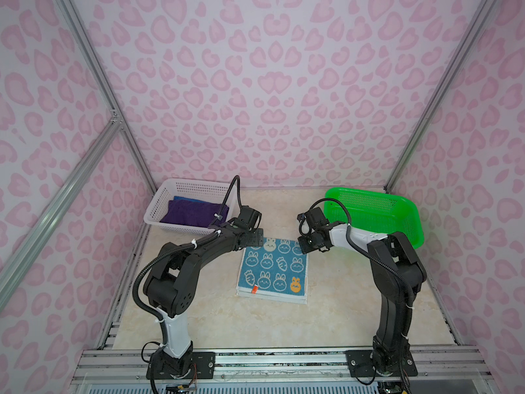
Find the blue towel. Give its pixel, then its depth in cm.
(176, 197), 116.8 cm
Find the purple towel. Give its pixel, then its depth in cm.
(180, 212), 108.4 cm
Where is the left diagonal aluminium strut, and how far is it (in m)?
(13, 270), 0.529 m
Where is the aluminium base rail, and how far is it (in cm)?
(88, 365), 76.7 cm
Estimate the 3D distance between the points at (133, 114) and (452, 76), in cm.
115.5
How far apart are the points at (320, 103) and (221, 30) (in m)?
0.422
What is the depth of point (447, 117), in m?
0.890
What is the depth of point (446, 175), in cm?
90.8
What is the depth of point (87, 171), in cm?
75.8
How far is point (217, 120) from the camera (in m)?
0.990
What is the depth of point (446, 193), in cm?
90.9
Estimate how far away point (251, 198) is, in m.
1.203
